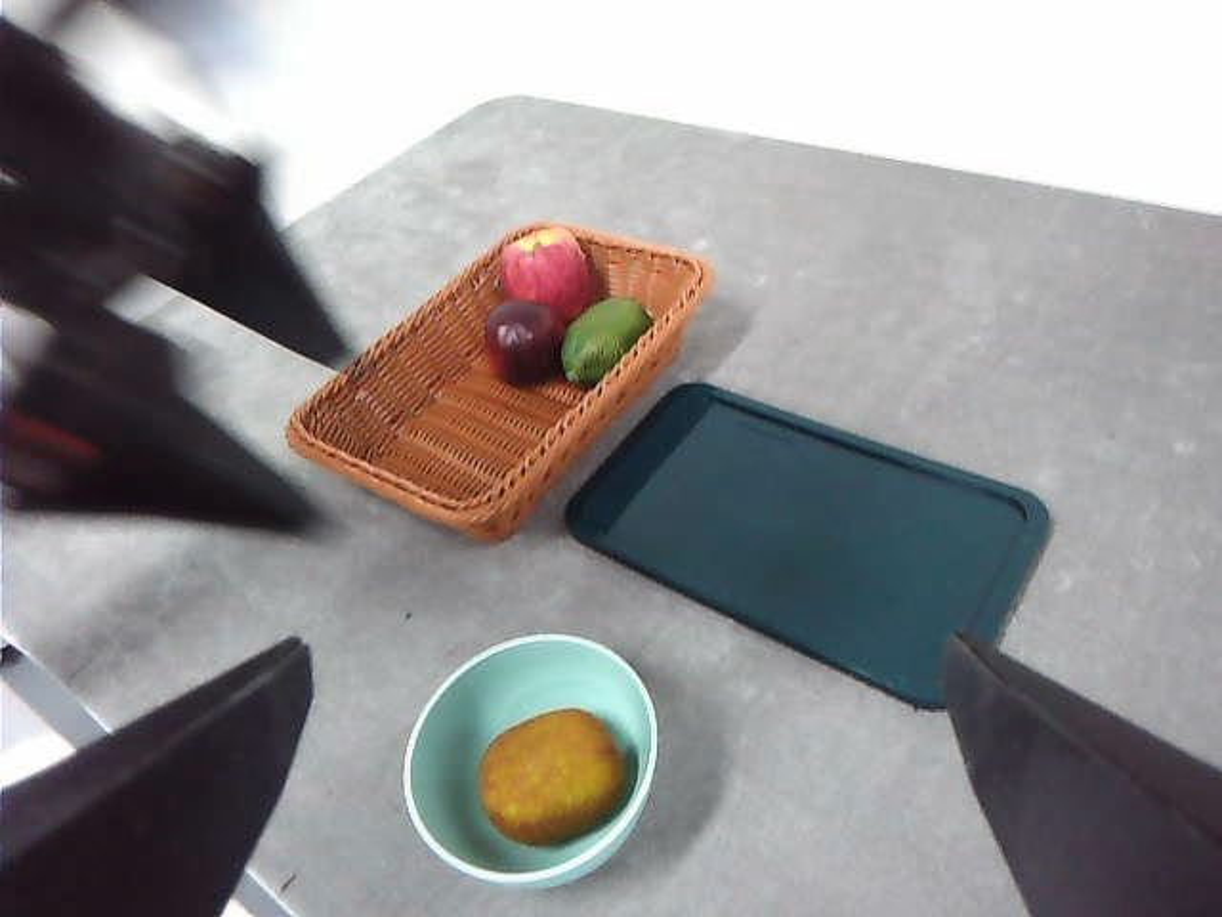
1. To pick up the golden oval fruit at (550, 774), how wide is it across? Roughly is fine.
7 cm
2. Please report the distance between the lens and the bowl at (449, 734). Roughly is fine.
44 cm
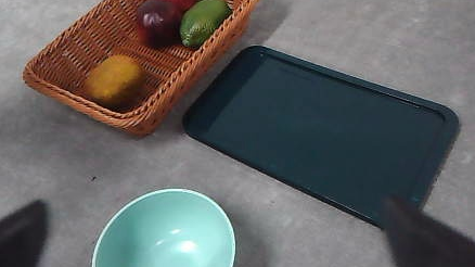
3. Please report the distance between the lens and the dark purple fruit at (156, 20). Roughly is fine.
61 cm
